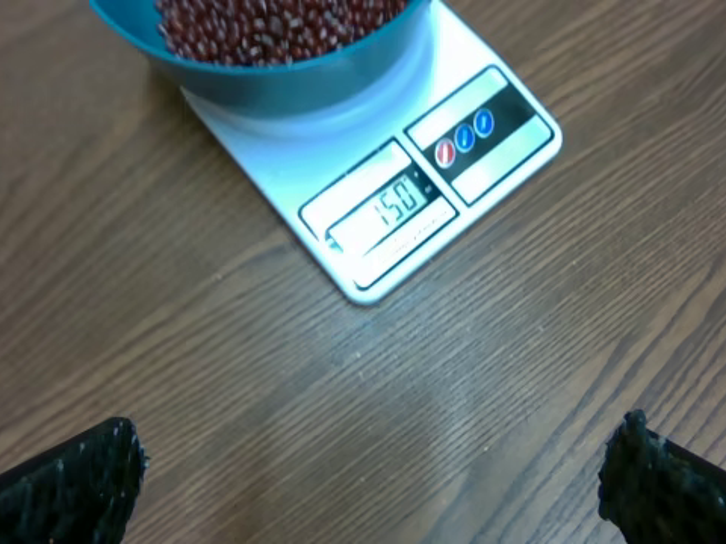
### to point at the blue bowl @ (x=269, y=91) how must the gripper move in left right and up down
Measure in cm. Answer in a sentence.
Depth aside, aligning with the blue bowl needs a move of 5 cm to the left and 5 cm up.

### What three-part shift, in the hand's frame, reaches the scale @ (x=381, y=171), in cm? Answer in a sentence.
The arm brings its fingertips to the scale by translating the gripper 0 cm to the right, 1 cm up and 19 cm forward.

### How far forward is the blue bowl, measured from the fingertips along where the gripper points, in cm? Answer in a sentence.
Depth-wise, along the approach, the blue bowl lies in front of the fingers by 14 cm.

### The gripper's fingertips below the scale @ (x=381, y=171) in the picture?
Yes.

